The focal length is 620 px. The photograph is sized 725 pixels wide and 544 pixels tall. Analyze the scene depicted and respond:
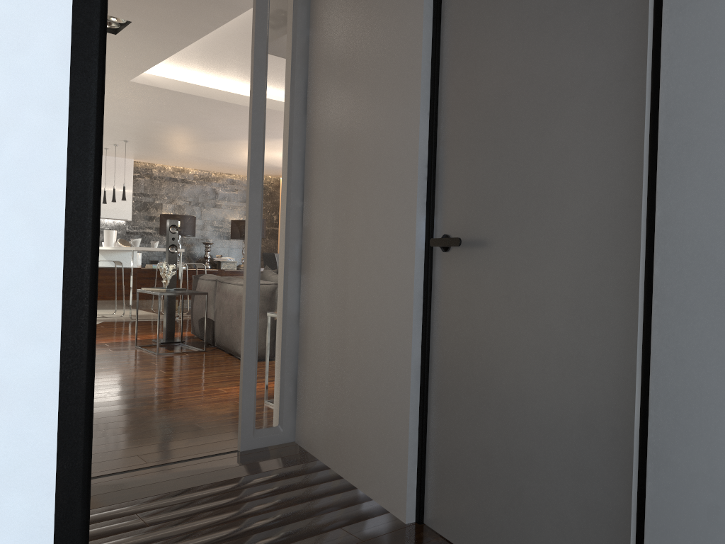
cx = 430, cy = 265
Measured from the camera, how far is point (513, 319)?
5.81ft

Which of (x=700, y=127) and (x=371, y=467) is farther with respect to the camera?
(x=371, y=467)

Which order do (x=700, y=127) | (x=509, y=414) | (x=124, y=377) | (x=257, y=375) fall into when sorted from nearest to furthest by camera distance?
1. (x=700, y=127)
2. (x=509, y=414)
3. (x=257, y=375)
4. (x=124, y=377)

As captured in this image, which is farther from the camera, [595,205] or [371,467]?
[371,467]

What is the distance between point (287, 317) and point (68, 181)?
2.62 meters

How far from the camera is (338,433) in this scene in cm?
263

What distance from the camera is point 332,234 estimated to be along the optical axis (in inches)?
108

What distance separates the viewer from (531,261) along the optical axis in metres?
1.72

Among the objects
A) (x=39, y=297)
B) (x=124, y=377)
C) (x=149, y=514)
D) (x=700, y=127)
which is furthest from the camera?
(x=124, y=377)

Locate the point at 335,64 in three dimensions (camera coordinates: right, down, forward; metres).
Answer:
(-0.42, -0.89, 2.76)

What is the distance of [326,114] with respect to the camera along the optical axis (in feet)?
9.30

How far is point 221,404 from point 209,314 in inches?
105

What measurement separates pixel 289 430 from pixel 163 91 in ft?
14.4

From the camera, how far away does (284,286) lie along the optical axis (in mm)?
3021

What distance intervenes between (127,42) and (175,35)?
0.48 meters

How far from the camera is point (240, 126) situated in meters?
7.58

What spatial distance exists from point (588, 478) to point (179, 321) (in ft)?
26.5

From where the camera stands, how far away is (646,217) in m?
1.19

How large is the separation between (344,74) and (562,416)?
1770mm

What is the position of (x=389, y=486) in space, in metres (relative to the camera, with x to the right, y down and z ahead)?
(-0.15, 0.79, 2.24)

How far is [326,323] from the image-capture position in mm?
2762

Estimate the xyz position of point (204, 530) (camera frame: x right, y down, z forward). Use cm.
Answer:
(-74, 86, 203)

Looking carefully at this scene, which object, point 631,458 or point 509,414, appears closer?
point 631,458
